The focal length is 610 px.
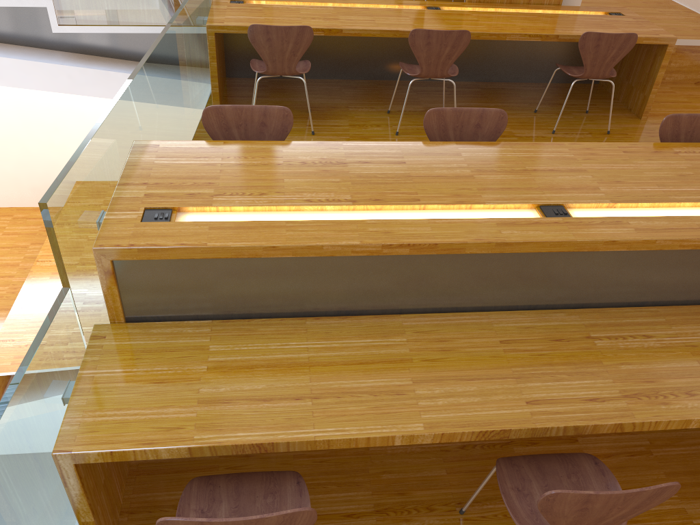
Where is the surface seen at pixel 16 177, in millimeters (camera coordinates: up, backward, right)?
(1264, -9004, -4950)

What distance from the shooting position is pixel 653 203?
2.32 m

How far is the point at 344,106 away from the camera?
4.40 metres

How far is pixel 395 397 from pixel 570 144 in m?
1.50

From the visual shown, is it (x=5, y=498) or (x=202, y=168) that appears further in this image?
(x=202, y=168)

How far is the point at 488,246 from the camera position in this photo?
6.72 feet

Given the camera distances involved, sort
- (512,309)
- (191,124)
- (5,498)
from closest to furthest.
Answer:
(5,498) < (512,309) < (191,124)

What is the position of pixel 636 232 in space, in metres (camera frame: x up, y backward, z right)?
(0.10, -2.14, 1.01)

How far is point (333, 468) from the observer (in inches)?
92.7

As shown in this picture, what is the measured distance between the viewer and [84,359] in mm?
1930

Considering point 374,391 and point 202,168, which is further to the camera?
point 202,168

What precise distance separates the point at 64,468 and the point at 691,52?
5.49 meters

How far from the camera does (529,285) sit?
86.4 inches

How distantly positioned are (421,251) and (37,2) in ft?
12.1

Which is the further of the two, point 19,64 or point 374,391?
point 19,64

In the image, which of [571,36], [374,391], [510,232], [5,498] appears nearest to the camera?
[5,498]

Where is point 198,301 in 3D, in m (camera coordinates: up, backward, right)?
(-0.13, -2.07, -0.52)

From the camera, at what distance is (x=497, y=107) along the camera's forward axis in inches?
180

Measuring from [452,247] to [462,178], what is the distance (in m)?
0.46

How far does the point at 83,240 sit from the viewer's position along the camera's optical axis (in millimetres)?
2056

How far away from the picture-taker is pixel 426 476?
2350 mm

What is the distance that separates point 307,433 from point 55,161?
854cm

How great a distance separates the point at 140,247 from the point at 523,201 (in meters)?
1.37
